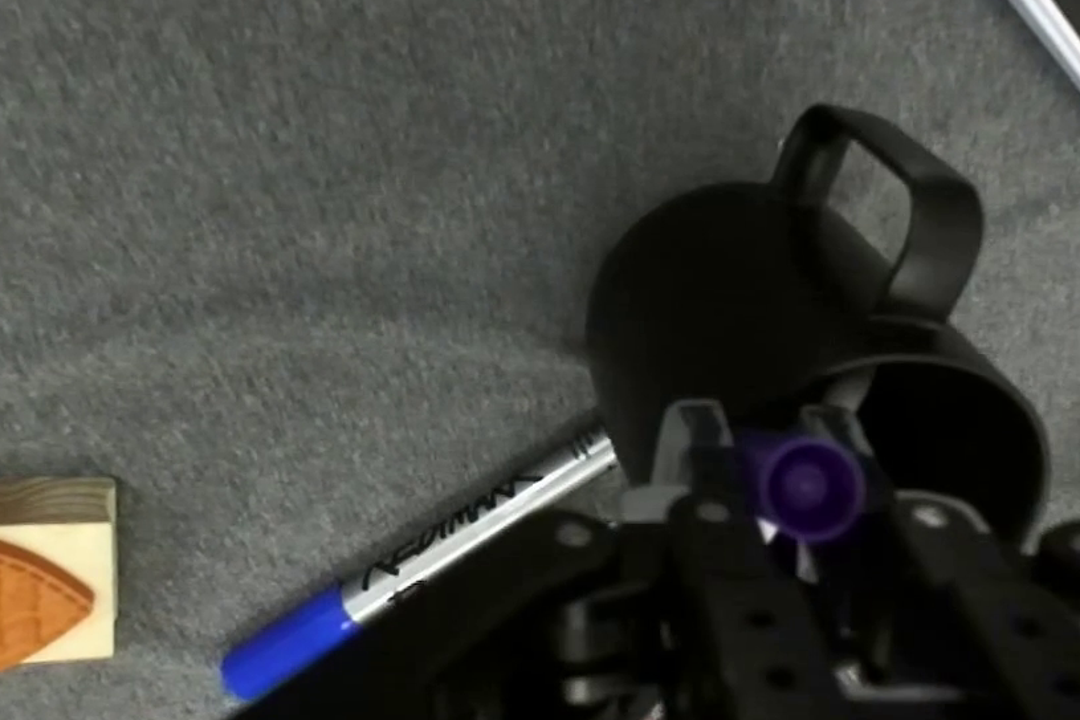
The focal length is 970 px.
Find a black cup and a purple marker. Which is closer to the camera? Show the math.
Black cup: pixel (722, 287), depth ≈ 22.0 cm
Purple marker: pixel (812, 487), depth ≈ 15.1 cm
Compare the depths: 15.1 < 22.0
Answer: purple marker
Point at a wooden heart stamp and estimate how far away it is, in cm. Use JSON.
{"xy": [1, 597], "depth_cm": 25.4}
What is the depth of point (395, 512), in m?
0.31
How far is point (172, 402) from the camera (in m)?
0.26
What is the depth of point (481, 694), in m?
0.10
